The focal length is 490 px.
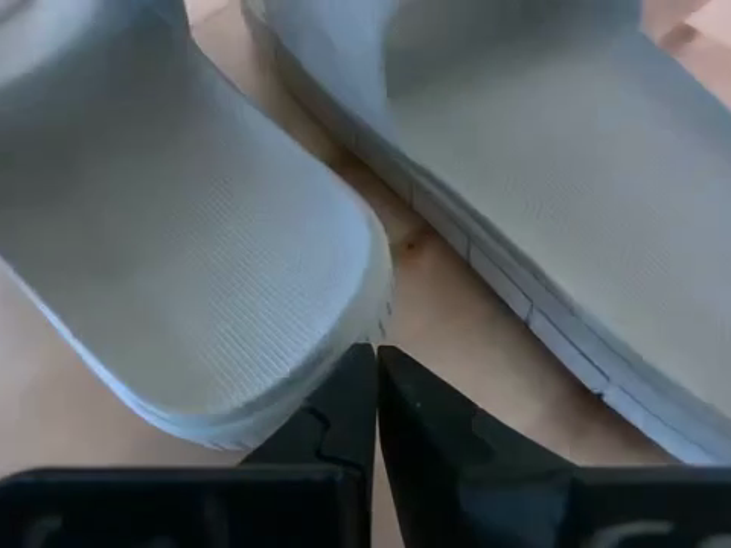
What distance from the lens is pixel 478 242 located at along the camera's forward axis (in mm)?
150

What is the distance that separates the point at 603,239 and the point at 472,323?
0.05 metres

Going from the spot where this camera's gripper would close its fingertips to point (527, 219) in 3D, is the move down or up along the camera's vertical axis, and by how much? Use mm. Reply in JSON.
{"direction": "up", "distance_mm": 36}

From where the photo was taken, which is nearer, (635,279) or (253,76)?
(635,279)

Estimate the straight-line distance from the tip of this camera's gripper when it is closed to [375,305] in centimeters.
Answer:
2.9

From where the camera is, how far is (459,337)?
0.539 feet

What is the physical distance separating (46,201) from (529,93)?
162 mm

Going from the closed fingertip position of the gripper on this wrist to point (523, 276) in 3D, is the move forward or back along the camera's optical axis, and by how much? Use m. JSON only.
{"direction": "forward", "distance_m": 0.032}

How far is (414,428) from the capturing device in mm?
72

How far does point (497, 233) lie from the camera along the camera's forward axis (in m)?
0.14

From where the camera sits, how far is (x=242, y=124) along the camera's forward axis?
0.16 meters

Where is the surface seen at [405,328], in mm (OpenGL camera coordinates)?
(13, -18, -165)

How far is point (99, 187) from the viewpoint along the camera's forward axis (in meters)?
0.15

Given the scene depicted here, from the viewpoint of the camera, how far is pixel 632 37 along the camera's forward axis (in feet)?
0.58

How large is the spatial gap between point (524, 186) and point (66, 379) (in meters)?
0.15

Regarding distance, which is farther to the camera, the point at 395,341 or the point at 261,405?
the point at 395,341

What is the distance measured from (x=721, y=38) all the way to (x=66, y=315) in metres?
0.31

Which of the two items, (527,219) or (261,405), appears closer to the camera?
(261,405)

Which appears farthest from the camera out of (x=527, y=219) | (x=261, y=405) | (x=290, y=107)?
(x=290, y=107)

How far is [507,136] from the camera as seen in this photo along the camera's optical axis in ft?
0.53

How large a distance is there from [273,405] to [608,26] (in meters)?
0.17

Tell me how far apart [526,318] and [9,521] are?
0.14m

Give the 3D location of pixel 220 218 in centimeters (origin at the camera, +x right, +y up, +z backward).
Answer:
(-4.4, 1.7, -14.7)

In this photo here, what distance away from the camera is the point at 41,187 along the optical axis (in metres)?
0.15

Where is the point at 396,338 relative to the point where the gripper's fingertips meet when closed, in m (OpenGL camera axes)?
(0.008, -0.001, -0.053)

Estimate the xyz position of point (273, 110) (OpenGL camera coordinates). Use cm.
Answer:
(-3.9, 6.9, -20.6)

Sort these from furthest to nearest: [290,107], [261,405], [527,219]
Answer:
[290,107]
[527,219]
[261,405]
